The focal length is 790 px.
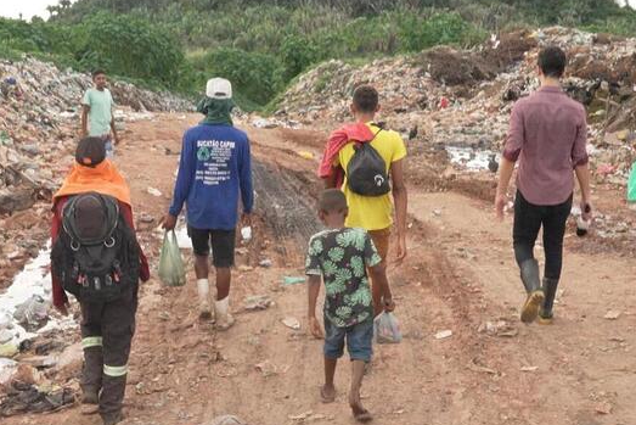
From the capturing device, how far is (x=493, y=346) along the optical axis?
4.92 meters

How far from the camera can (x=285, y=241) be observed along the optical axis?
797cm

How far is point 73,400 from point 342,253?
6.20 feet

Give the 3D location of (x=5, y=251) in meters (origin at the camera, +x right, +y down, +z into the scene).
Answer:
(-2.92, 0.36, 7.32)

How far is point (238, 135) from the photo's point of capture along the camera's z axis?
16.8 feet

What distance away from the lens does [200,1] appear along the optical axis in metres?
60.7

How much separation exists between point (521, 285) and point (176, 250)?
273cm

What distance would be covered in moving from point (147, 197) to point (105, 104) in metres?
1.31

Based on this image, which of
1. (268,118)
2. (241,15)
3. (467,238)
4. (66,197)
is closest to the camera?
(66,197)

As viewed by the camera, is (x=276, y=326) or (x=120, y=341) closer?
(x=120, y=341)

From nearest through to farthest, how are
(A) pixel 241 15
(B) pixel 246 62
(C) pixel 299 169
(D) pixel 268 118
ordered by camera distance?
(C) pixel 299 169 → (D) pixel 268 118 → (B) pixel 246 62 → (A) pixel 241 15

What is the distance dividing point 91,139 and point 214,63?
3161cm

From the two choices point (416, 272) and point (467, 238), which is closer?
point (416, 272)

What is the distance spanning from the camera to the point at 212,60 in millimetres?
35211

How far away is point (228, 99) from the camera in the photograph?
5119mm

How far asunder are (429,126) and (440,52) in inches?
298

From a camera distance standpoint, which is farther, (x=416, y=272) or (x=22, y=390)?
(x=416, y=272)

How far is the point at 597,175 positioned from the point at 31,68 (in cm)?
1283

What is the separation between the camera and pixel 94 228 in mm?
3882

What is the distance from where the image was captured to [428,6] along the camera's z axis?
55.5 meters

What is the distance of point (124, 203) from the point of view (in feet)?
13.7

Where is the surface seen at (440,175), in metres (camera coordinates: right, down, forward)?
(1.75, -0.52, 11.23)

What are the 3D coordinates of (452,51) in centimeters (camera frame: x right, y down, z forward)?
(405, -481, 2373)
